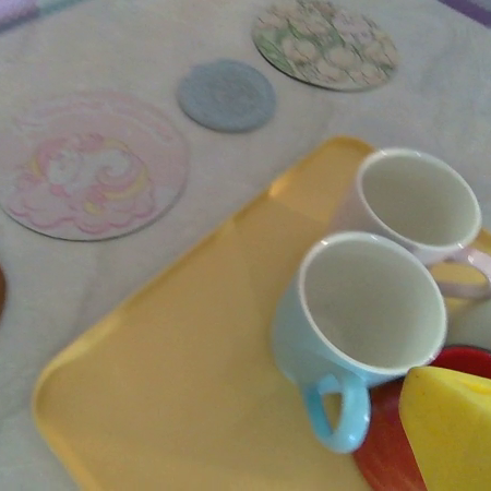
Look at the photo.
<question>Where does the small grey coaster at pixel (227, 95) sit laterally compared with the fingertips?</question>
<answer>1.9 inches to the right.</answer>
<question>Where does the pale cup sit laterally compared with the fingertips?</question>
<answer>6.7 inches to the right.</answer>
<question>How much reach is still needed along the approach axis to get level with the pale cup?</question>
<answer>8.4 inches.</answer>
<question>How far past the fingertips, in the pointing direction, is the small grey coaster?</question>
<answer>15.9 inches.</answer>
